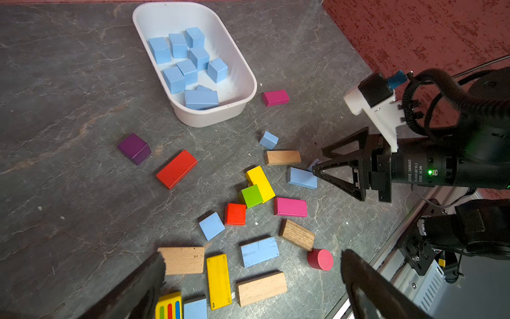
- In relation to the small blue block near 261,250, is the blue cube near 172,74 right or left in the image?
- Left
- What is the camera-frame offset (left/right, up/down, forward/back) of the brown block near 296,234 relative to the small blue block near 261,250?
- 6.3 centimetres to the right; 1.3 centimetres up; 2.7 centimetres forward
